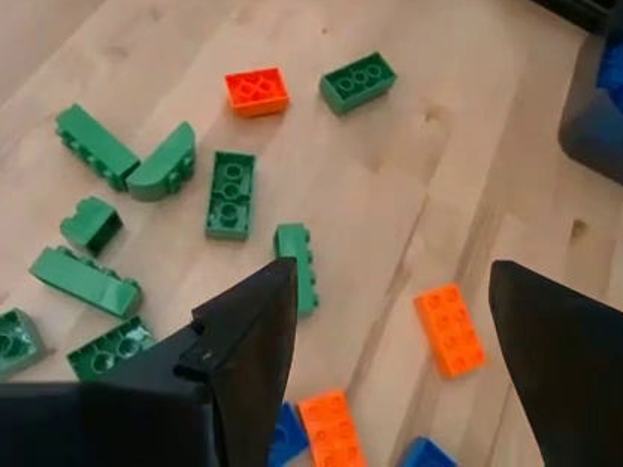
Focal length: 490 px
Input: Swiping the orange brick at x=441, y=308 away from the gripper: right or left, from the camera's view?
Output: Right.
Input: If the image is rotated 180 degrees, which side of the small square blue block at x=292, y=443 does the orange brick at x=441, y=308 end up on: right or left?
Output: Left.
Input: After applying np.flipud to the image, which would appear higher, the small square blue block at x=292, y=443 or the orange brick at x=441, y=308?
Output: The small square blue block.
